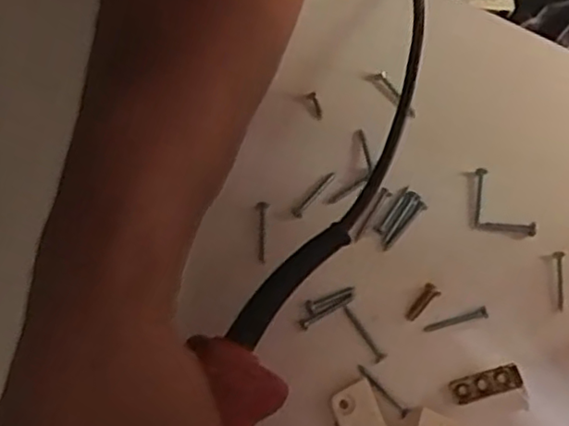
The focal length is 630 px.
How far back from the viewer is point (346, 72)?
1.178ft

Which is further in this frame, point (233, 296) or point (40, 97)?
point (40, 97)

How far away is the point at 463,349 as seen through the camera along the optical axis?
0.310 meters

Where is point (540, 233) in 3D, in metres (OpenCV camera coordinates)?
(0.131, 0.011, 0.332)

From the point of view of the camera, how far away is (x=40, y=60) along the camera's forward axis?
36.3 cm

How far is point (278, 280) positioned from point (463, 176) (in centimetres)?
13.0

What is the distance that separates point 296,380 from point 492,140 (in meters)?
0.167

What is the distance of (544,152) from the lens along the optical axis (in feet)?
1.156

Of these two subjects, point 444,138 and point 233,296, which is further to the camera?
point 444,138

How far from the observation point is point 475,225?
0.334 metres

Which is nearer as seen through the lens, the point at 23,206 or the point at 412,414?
the point at 412,414

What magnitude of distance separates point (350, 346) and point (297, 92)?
0.140 meters

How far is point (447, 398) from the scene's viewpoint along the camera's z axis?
303 millimetres

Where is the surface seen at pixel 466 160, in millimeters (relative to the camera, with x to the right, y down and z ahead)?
(96, -27, 344)

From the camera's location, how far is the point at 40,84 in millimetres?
359

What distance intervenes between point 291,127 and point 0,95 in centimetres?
16.1

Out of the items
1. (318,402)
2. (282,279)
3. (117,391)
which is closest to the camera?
(117,391)

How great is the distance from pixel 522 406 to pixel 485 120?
0.499 feet

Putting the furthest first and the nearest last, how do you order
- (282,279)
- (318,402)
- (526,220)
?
(526,220) → (318,402) → (282,279)

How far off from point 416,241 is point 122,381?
0.595ft

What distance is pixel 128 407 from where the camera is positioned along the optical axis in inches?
7.79

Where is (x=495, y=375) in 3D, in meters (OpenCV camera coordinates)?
(0.102, 0.079, 0.306)

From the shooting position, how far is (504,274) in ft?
1.069
